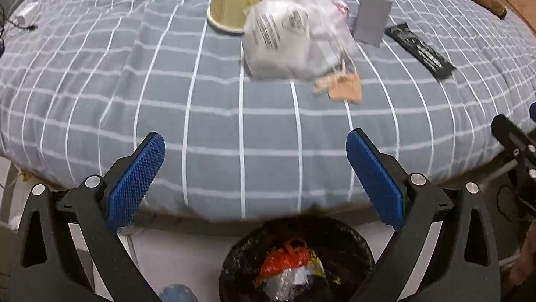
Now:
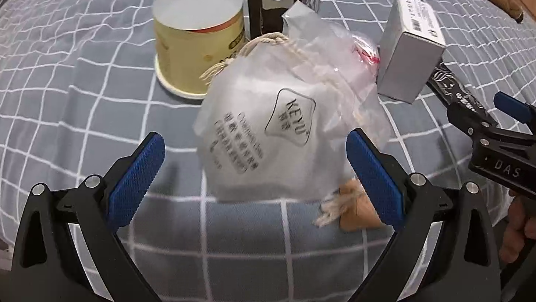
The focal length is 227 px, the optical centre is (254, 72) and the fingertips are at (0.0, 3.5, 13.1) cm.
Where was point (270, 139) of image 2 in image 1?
[284, 30]
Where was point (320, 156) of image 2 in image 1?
[312, 49]
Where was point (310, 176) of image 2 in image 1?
[307, 61]
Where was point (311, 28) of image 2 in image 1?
out of view
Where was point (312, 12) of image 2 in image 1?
out of view
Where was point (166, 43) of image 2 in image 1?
out of view
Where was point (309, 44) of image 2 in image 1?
out of view
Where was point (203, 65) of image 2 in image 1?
[245, 6]
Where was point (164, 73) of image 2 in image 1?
[215, 17]
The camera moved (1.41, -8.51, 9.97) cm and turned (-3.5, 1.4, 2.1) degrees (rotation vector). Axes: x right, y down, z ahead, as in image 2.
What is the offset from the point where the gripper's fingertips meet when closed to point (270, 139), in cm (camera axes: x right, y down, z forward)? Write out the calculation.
Match in image 1: (284, 30)
Lens distortion: small
With the camera's turn undone = (284, 30) rotated by (3.5, -1.4, -2.1) degrees = (277, 15)
Disparity in y = 15 - 139 = -124 px
Pixels from centre = 15 - 72 = -57 px
Depth = (focal length · move down - pixels from centre · move ahead) / disparity = (227 · (-8.51) - (-57) · 9.97) / (-124) = (-1931.77 - (-568.29)) / (-124) = -1363.48 / (-124) = 11.0 cm
Right of the camera = (x - centre x) · depth / focal length = (270 - 254) · 11.0 / 227 = 0.8 cm
Down from the camera = (y - centre y) · depth / focal length = (139 - 72) · 11.0 / 227 = 3.2 cm
From the fingertips = (right, down, depth) - fingertips = (0.8, 3.2, 11.0) - (0.0, 3.5, 13.1) = (0.8, -0.3, -2.1) cm
If I closed now, would that point be between the fingertips? yes
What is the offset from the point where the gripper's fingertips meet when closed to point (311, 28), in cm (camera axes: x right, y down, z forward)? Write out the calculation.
Match in image 1: out of view, so can't triangulate
Estimated depth ≈ 12.4 cm
Right of the camera = (x - centre x) · depth / focal length = (311 - 254) · 12.4 / 227 = 3.1 cm
Down from the camera = (y - centre y) · depth / focal length = (28 - 72) · 12.4 / 227 = -2.4 cm
From the fingertips = (right, down, depth) - fingertips = (3.1, -2.4, 12.4) - (0.0, 3.5, 13.1) = (3.1, -5.9, -0.7) cm
If I closed now, would that point be between the fingertips? no
